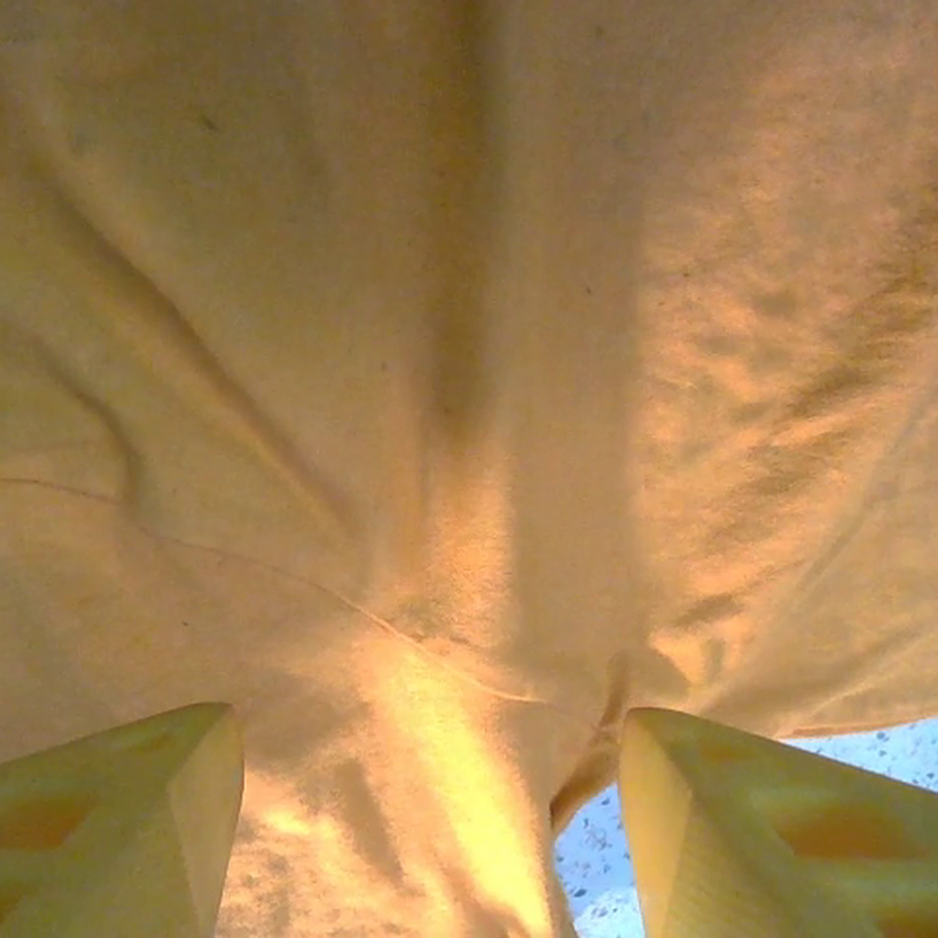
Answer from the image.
To point directly at the yellow cloth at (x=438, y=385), which way does the arm need to shift in the wrist camera view, upward or downward?
up
What's the approach distance from the fingertips to the yellow cloth? Give it in millimetres. Number only.
82
